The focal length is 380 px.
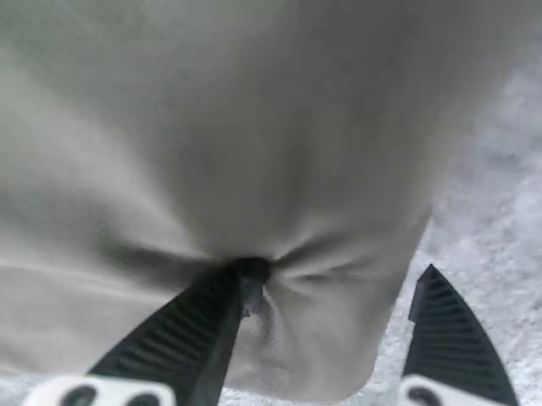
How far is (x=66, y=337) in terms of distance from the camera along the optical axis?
0.14 metres

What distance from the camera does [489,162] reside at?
0.329 feet

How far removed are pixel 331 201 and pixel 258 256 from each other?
30 mm

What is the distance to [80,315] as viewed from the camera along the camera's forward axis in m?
0.13

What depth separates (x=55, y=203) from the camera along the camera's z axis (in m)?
0.10

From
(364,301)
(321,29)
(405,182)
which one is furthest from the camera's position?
(364,301)

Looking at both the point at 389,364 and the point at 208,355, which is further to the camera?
the point at 389,364

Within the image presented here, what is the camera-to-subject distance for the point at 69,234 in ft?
0.35

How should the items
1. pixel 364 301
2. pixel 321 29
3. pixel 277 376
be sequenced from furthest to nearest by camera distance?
pixel 277 376, pixel 364 301, pixel 321 29

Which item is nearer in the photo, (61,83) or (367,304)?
(61,83)

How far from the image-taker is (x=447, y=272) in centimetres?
13.0

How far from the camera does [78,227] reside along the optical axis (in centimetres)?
10.7

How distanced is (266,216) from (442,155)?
4.9 cm

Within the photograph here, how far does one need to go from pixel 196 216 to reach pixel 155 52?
1.73 inches

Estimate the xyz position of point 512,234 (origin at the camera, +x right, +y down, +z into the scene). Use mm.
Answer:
(72, 10, 118)

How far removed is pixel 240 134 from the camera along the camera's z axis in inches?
3.55

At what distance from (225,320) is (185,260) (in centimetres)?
2.5

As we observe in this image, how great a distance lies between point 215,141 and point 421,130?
0.05 meters

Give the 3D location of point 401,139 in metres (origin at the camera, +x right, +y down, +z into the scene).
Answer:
(0.030, -0.016, 0.092)

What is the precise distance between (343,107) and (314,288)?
0.208 feet

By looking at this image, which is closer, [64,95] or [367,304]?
[64,95]

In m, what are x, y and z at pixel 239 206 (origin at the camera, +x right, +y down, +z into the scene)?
(-0.011, 0.001, 0.104)

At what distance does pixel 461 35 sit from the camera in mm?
79
